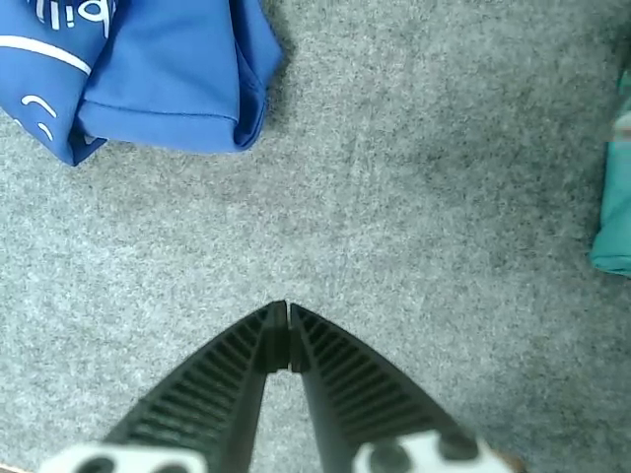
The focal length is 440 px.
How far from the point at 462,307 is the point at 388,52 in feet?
0.46

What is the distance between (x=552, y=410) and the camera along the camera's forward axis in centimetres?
23.9

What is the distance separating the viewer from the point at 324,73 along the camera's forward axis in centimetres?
23.4

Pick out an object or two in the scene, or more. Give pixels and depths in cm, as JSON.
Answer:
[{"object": "teal shirt", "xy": [616, 197], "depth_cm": 21.1}, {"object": "blue shirt", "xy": [149, 59], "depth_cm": 19.8}]

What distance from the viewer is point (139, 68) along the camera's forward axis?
19.8cm

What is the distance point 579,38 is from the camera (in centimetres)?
21.7

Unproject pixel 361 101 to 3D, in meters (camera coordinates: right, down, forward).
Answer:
(0.025, -0.072, 0.234)

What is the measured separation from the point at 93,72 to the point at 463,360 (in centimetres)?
23.2

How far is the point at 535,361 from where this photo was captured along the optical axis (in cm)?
23.8

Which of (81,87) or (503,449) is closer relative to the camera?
(81,87)

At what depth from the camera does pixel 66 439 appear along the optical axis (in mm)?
280

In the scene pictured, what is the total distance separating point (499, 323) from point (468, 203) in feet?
0.22

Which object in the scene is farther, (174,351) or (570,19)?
(174,351)

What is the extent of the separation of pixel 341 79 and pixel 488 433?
206 millimetres

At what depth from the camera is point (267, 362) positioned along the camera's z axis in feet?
0.39

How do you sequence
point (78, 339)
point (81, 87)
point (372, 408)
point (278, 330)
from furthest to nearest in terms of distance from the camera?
point (78, 339)
point (81, 87)
point (278, 330)
point (372, 408)

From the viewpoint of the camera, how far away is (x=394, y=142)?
23.4 centimetres

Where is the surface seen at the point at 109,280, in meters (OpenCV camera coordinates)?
(-0.121, 0.025, 0.265)
